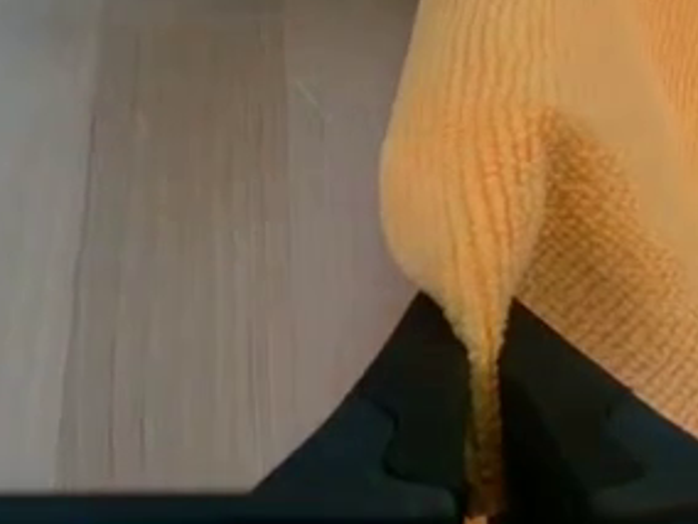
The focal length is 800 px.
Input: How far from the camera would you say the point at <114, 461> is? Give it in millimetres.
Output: 166 millimetres
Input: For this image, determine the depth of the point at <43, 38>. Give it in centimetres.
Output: 21.0 centimetres
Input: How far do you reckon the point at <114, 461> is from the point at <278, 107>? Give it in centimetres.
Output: 8.9 centimetres
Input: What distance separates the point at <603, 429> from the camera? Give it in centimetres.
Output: 6.6 centimetres
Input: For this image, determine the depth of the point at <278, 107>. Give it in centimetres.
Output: 19.9 centimetres
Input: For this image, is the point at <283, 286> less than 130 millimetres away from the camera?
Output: nope
